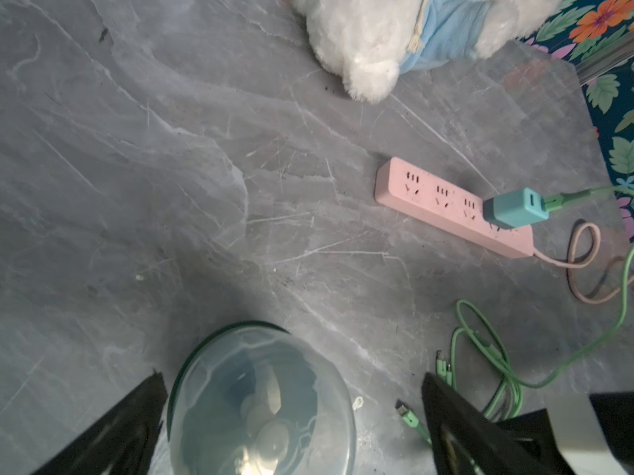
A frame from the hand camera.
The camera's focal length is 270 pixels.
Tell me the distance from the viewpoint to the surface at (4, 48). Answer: 18.7 cm.
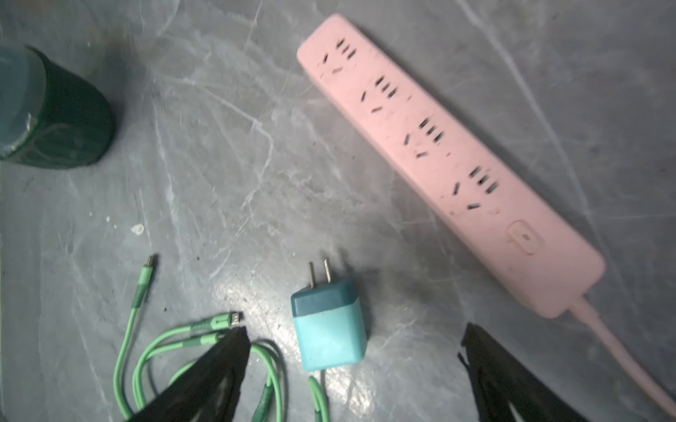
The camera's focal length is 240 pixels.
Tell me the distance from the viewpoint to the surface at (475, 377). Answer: 8.7 cm.
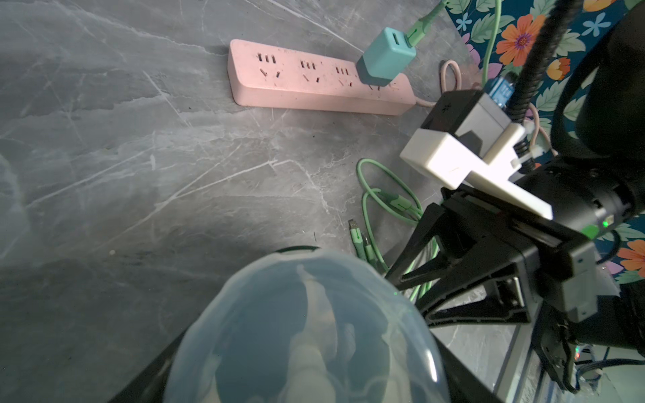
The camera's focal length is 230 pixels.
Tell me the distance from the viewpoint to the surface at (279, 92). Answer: 20.1 cm.
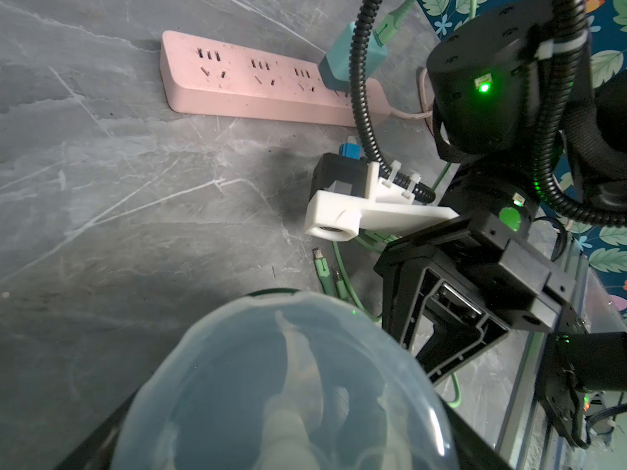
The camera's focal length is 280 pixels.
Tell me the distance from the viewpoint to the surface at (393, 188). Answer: 18.6 cm.
